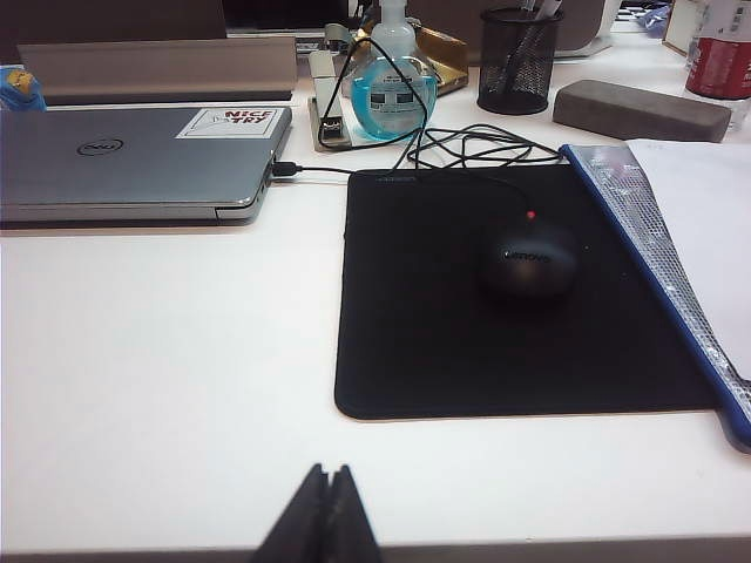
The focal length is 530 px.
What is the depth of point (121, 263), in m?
0.378
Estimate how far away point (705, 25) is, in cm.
52.2
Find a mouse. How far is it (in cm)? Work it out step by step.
Position in the image: (528, 252)
Edge pixels: (480, 255), (577, 255)
Apparent size = 577 - 480 = 97 px
Actual size ≈ 5.8 cm
Distance from the camera = focal length · actual size / apparent size = 530 · 5.8 / 97 = 31.7 cm
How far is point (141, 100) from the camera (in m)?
0.715
